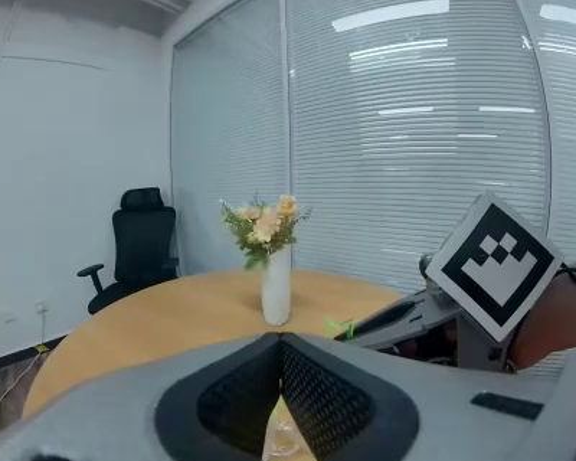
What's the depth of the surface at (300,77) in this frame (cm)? 97.4 centimetres.
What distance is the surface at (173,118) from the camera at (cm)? 157.0 centimetres.
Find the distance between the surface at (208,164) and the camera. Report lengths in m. 1.422 metres.
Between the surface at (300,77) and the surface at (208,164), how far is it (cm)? 83.4 centimetres.
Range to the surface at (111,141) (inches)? 55.6 inches.
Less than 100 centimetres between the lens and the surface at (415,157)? Yes.
